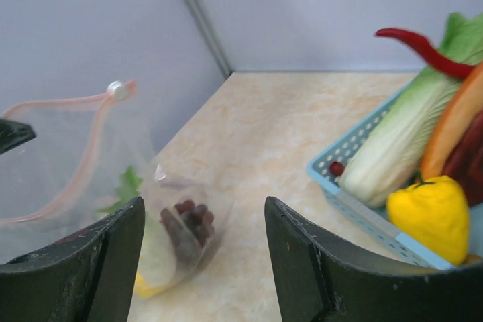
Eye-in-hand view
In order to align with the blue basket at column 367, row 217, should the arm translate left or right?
right

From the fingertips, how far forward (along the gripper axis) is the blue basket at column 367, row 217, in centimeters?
7.5

